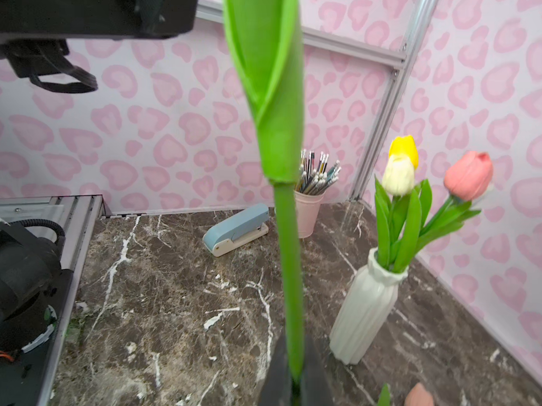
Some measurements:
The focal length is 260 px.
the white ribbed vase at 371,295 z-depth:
13.1 inches
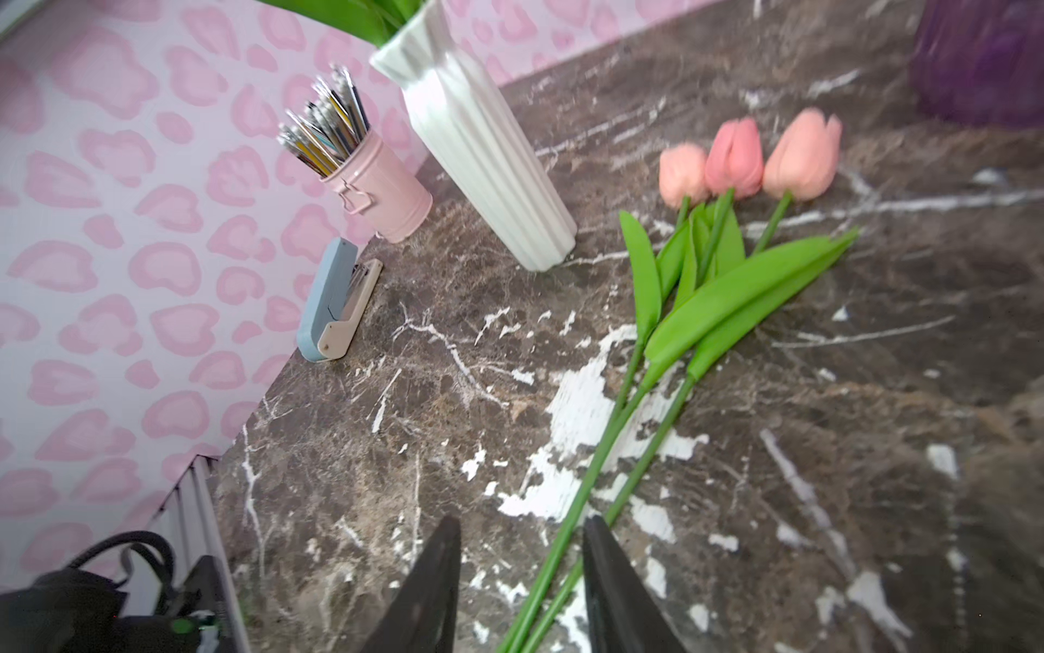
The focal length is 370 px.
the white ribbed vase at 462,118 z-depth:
8.7 inches
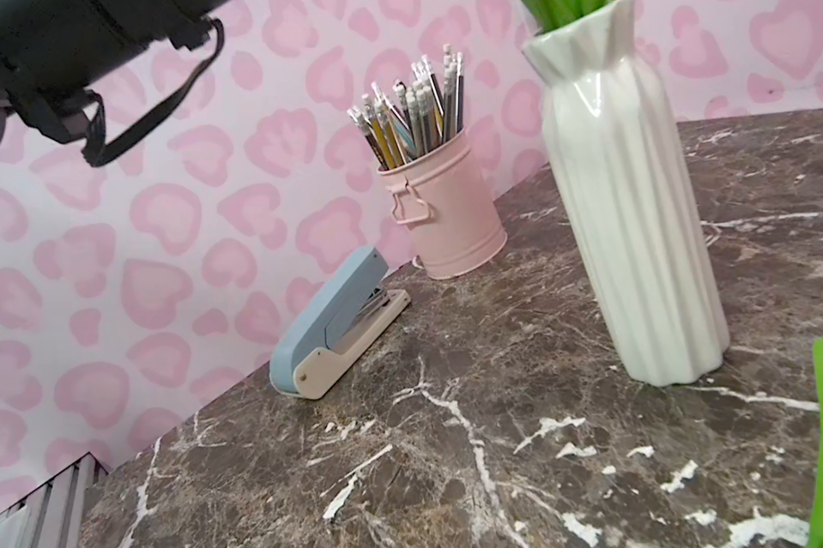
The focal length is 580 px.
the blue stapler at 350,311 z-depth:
20.3 inches
